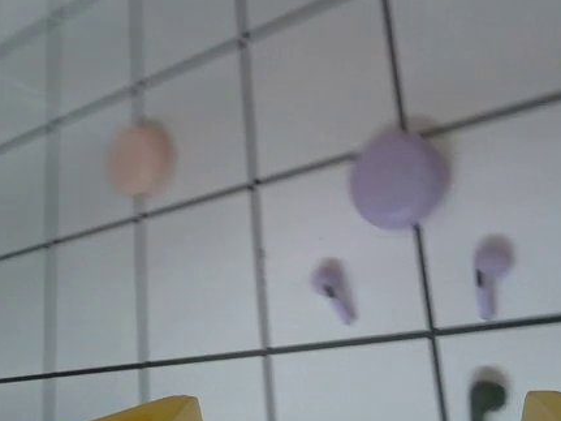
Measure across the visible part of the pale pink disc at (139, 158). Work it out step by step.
Real size ~ 4.9 cm
Edge pixels: (107, 158), (175, 158)
Size in pixels = 175 - 107 = 68 px
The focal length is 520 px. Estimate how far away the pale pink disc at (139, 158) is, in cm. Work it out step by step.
Distance = focal length * real size / size in pixels = 520 * 4.9 / 68 = 37.5 cm
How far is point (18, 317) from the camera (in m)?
0.407
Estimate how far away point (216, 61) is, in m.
0.344
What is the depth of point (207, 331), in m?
0.314
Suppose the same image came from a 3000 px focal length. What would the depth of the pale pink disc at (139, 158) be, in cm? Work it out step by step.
Distance = focal length * real size / size in pixels = 3000 * 4.9 / 68 = 216.2 cm
